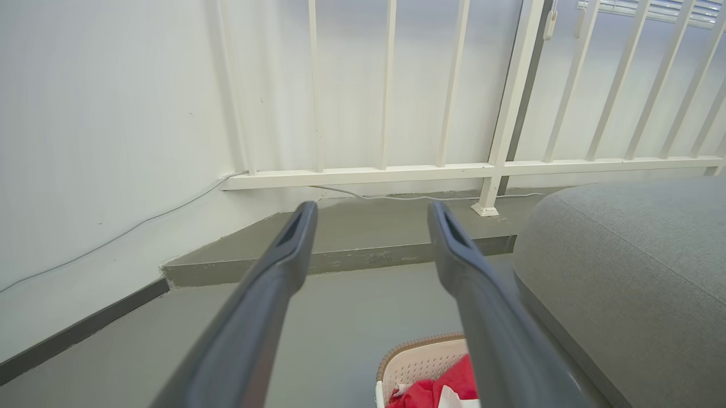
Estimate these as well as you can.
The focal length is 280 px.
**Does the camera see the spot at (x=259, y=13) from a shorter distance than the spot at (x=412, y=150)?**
yes

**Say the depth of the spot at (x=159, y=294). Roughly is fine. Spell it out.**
seven hundred two millimetres

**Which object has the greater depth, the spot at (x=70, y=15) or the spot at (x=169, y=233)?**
the spot at (x=169, y=233)

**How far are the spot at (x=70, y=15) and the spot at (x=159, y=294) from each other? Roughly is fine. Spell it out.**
six hundred twenty-five millimetres

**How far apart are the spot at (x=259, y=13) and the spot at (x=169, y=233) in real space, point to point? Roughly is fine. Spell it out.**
six hundred six millimetres

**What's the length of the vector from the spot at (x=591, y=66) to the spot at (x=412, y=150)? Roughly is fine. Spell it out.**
six hundred twenty-seven millimetres

